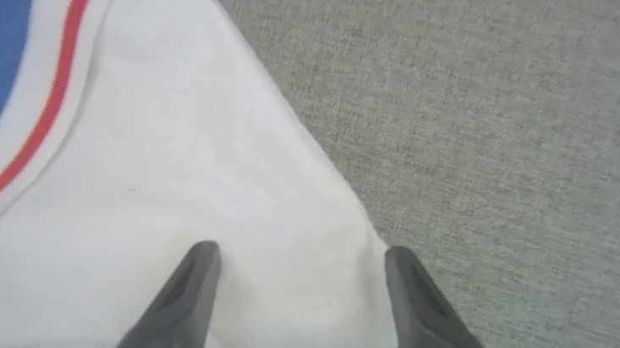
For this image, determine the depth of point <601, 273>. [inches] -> 4.3 in
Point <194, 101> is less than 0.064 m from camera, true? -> nope
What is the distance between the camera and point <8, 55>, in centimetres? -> 12.2 cm
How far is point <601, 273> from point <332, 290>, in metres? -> 0.069 m
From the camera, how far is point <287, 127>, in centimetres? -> 11.5 cm
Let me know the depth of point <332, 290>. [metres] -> 0.113 m
